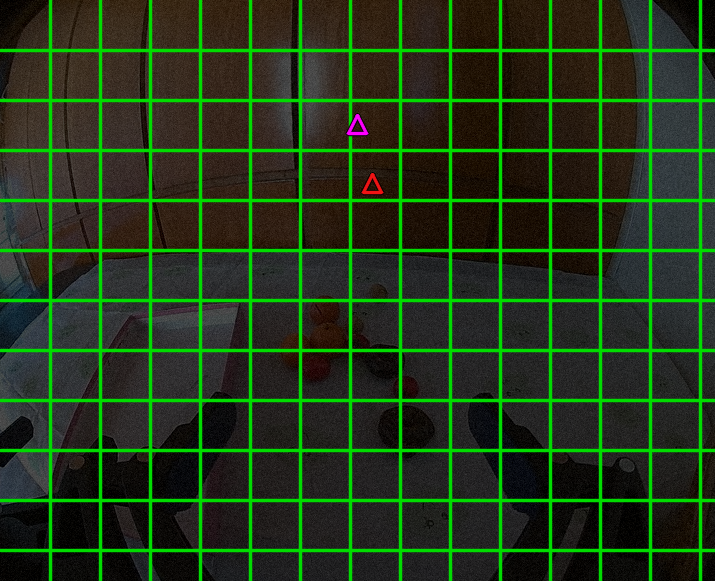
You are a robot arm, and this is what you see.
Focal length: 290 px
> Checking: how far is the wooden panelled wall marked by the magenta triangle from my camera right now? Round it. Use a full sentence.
Measured from the camera, the wooden panelled wall marked by the magenta triangle is 45 cm away.
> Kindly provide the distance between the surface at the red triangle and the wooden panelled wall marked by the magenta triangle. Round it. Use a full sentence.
In the real scene, the surface at the red triangle and the wooden panelled wall marked by the magenta triangle are separated by 12 cm, point to point.
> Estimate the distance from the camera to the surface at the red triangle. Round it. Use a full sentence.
The surface at the red triangle has a depth from the camera of 51 cm.
